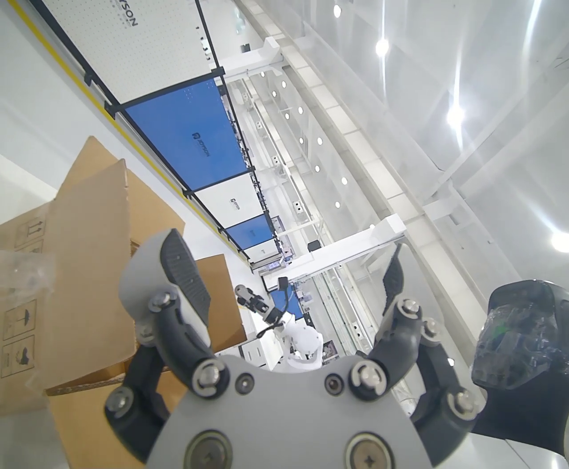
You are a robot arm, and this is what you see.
**Question:** Point x=202, y=110 is further than point x=86, y=126 by how much? Use m. Just the number.
**Answer:** 0.73

**Question:** How far does point x=153, y=180 lie from the point of view of this shot? Use m. Just the number.
**Answer:** 2.37

**Question:** From this vantage point, how far off is point x=218, y=184? Use m. Just the number.
**Answer:** 3.31

**Question:** Is point x=88, y=310 set back farther from the camera than point x=277, y=324? Return a boolean.
**Answer:** False

**Question:** Is point x=294, y=333 more distant from the camera than 1 meter? Return a boolean.
**Answer:** False

